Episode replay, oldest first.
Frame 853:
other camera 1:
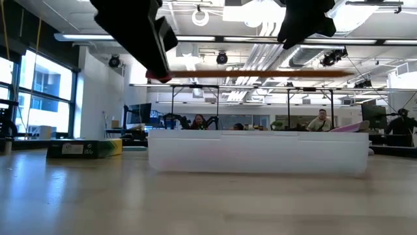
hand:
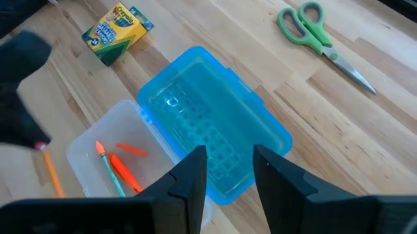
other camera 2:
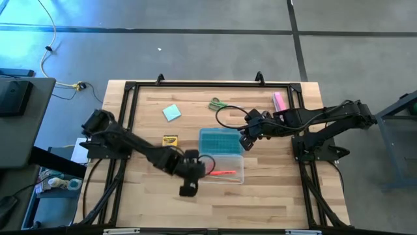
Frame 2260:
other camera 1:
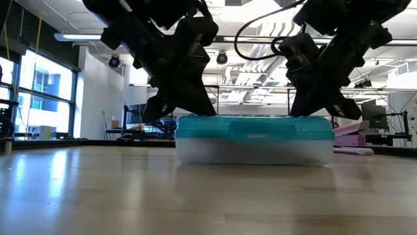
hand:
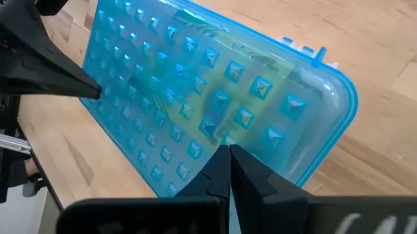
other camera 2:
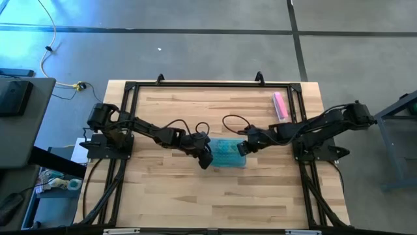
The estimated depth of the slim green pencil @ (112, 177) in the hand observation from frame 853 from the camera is 334 mm.
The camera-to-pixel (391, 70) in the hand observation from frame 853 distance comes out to 313 mm.
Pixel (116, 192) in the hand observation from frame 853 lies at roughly 327 mm from the camera.
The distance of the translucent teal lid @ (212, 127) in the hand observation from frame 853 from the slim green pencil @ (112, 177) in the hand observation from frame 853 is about 177 mm.
